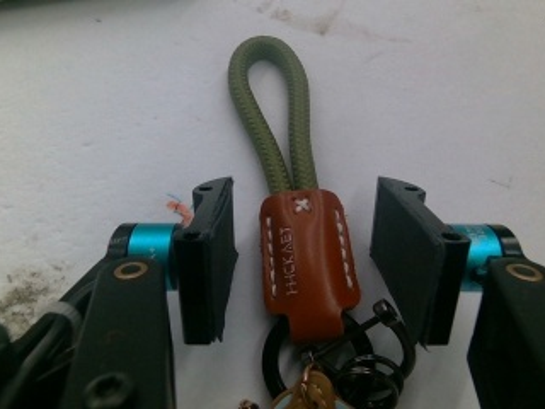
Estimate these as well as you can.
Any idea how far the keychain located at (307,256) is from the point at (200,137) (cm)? 6.0 centimeters
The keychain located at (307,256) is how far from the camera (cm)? 9.8 centimeters
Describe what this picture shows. A keychain with a green cord loop, a stitched brown leather piece and dark rings lies on a whitish surface between two black gripper fingers.
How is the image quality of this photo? The photo is evenly lit but a little soft and grainy, with muted colours.
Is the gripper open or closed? It is open.
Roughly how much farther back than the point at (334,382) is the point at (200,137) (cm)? 3.7 centimeters
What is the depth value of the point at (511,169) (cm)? 12.5 centimeters
